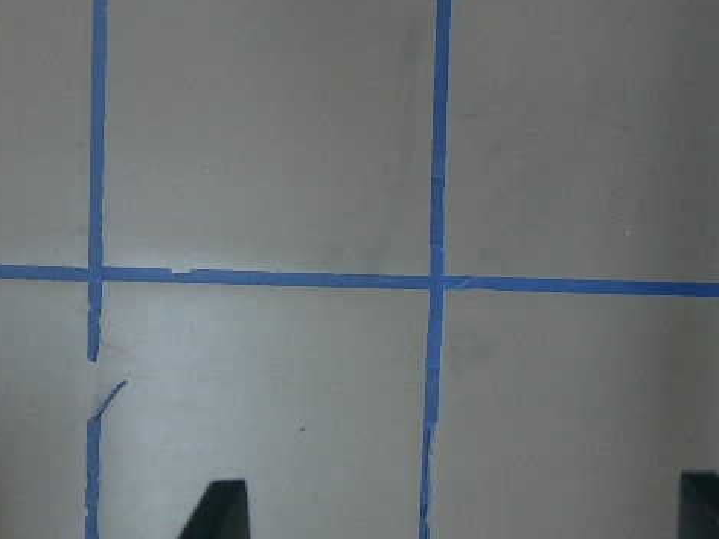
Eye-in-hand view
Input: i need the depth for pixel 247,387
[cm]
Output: 52.5
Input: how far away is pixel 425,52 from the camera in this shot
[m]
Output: 0.495
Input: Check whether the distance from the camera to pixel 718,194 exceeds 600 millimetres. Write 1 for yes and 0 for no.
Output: 0
